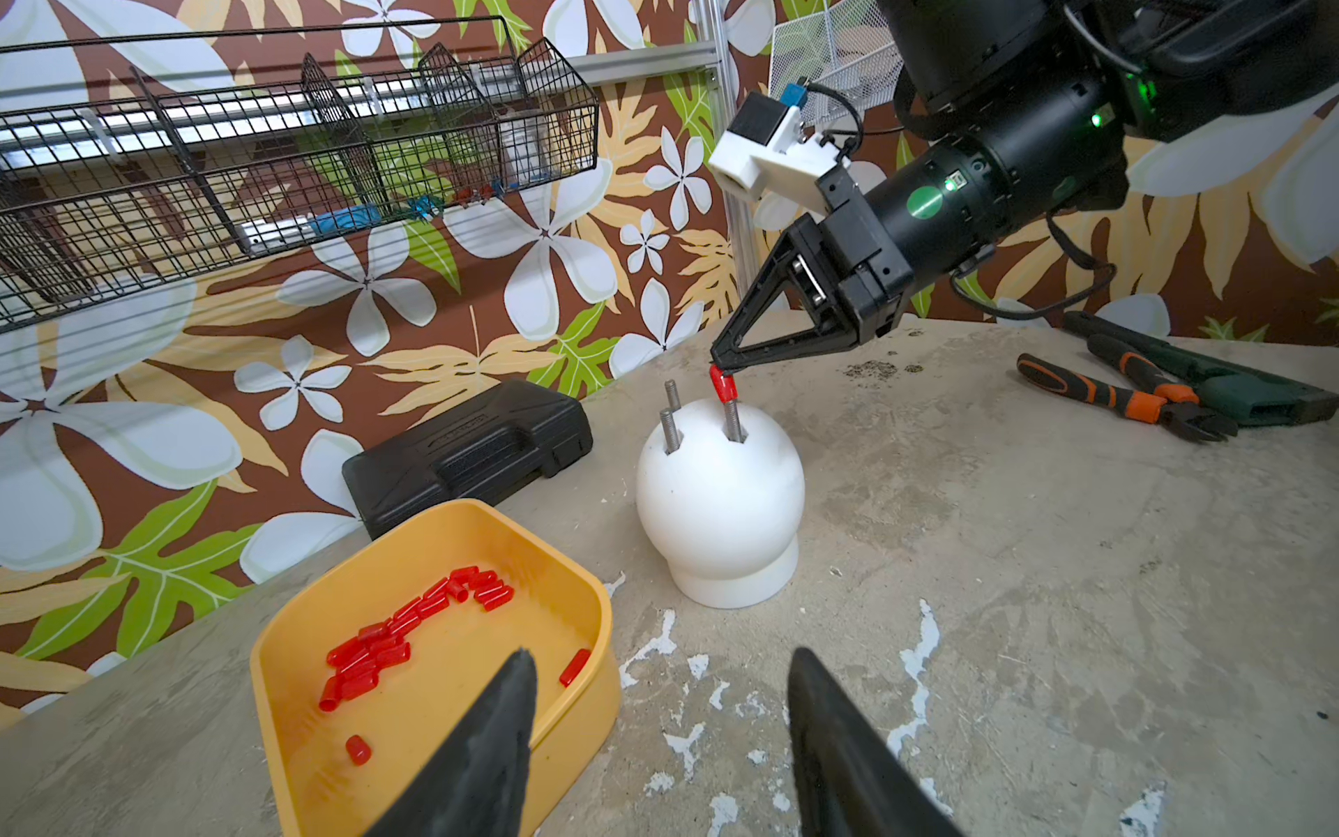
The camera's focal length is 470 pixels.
Judging by the image, how wide do you think the white dome-shaped ball near (x=718, y=492) is? [millimeters]
107 millimeters
Tell me the distance between the camera and the protruding screw near (x=671, y=440). [millimeters]
292 millimeters
